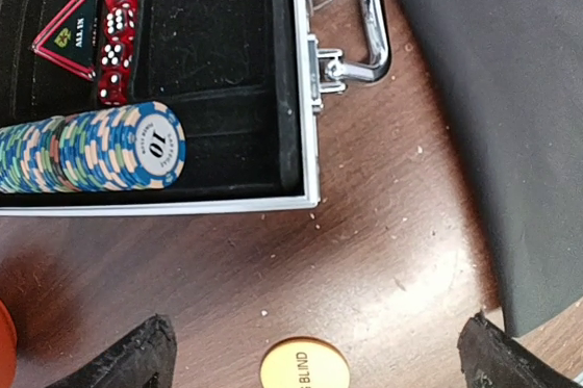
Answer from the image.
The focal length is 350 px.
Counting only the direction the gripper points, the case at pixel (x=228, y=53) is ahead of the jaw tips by 0.11 meters.
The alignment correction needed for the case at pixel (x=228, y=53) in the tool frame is 0.05 meters left and 0.07 meters up.
